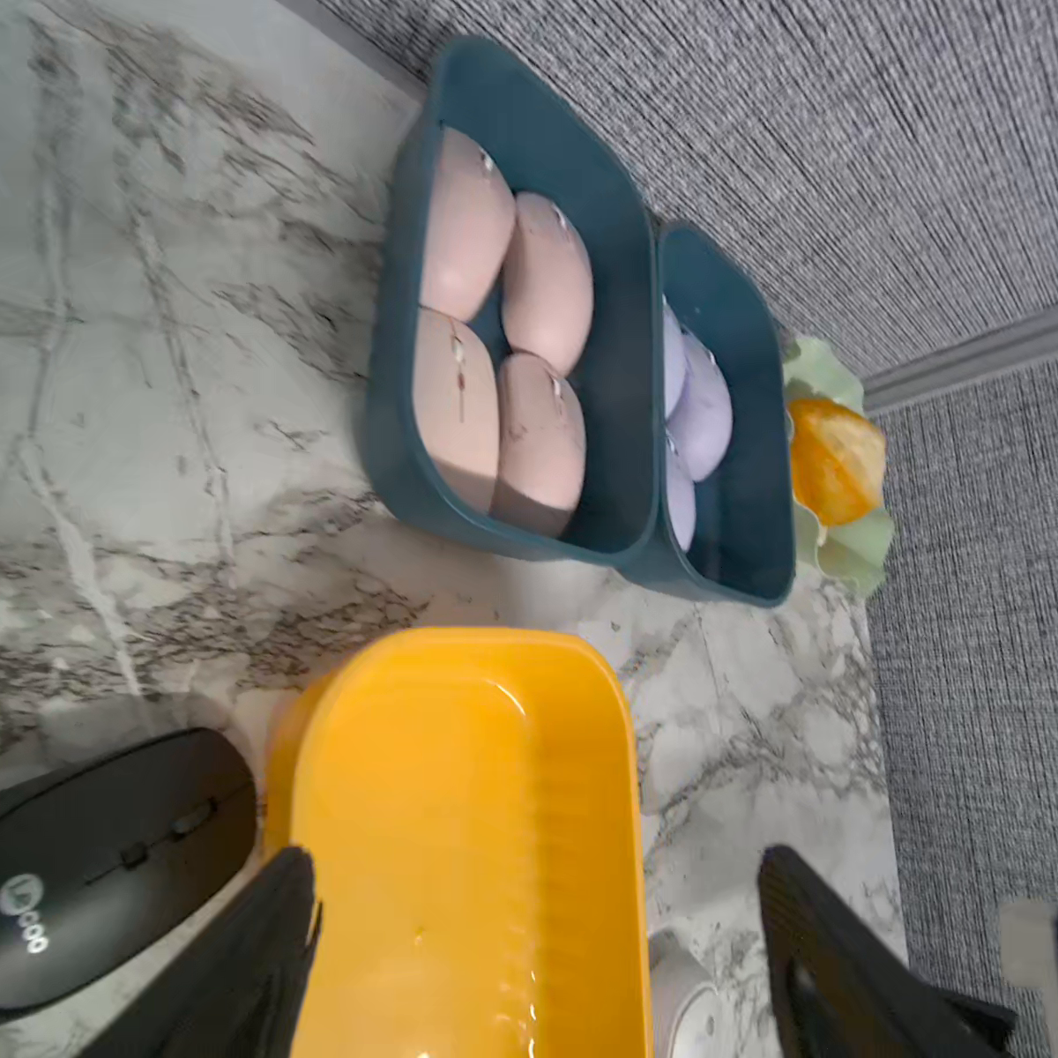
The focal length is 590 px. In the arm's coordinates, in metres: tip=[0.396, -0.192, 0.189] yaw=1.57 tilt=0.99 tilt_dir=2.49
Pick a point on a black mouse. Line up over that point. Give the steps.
Black mouse: at (57, 875)
Spot straight below the gripper: (225, 785)
Error right in the picture ~ -0.044 m
Error up in the picture ~ -0.018 m
Picture right, in the arm's axes = (cos(yaw), sin(yaw)) = (cos(1.57), sin(1.57)) = (0.001, 1.000)
Picture up, in the arm's axes = (-sin(yaw), cos(yaw)) = (-1.000, 0.001)
Move = error right * picture right + error up * picture up = -0.044 * (0.001, 1.000) + (-0.018) * (-1.000, 0.001) = (0.018, -0.044) m
Target = tip + move = (0.396, -0.192) + (0.018, -0.044) = (0.414, -0.236) m
Length of the move = sqrt(0.018**2 + (-0.044)**2) = 0.048 m
Lined up before moving (within 0.02 m)? 0.048 >= 0.02, so no
